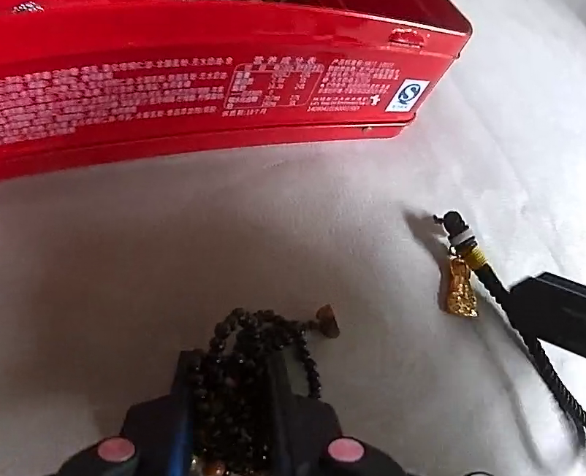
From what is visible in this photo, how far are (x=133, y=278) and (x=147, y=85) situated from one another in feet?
0.202

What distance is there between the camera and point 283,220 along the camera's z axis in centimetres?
16.7

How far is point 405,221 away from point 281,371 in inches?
4.05

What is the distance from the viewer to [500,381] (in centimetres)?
16.8

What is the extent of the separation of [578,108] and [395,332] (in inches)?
13.48

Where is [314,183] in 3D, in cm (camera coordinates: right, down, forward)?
(0.9, -2.2, 18.2)

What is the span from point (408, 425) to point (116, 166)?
0.460 feet

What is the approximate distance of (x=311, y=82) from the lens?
15.9cm

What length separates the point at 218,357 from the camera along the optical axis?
11.6cm

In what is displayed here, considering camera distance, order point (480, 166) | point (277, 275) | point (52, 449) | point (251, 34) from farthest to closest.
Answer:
point (480, 166), point (277, 275), point (251, 34), point (52, 449)

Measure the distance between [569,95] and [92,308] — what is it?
43.4cm

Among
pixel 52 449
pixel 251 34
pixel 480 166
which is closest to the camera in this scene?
pixel 52 449

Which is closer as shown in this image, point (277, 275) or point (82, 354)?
point (82, 354)

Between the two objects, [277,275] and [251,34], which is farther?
[277,275]

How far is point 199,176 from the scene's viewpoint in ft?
0.538

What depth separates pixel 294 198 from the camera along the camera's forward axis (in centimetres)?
17.4

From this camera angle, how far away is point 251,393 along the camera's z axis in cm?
11.4

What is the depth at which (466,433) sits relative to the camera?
151mm

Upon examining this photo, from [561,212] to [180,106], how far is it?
9.15 inches

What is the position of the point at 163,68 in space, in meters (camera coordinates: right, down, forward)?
(-0.038, -0.052, 0.126)

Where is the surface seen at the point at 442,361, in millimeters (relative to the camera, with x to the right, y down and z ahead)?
(59, 46, 162)

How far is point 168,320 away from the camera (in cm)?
13.4

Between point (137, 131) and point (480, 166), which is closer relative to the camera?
point (137, 131)
